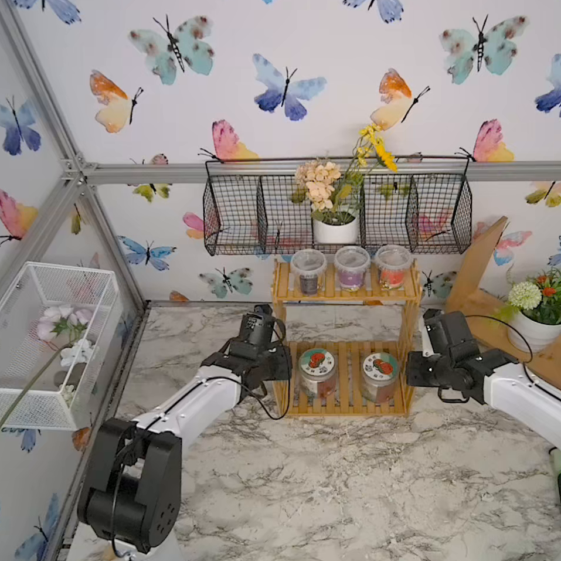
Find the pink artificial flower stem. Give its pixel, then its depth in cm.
(60, 325), 75.8 cm
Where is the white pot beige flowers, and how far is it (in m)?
(335, 195), 0.883 m
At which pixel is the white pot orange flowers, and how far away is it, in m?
(539, 314), 0.973 m
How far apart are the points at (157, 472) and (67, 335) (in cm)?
41.6
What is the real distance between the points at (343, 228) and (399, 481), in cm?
53.7
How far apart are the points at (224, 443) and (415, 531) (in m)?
0.437
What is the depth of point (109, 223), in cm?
106.5
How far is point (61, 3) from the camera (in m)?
0.746
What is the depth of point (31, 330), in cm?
73.3
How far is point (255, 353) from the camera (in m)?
0.730
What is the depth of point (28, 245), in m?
0.785
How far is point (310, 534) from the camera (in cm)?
84.6
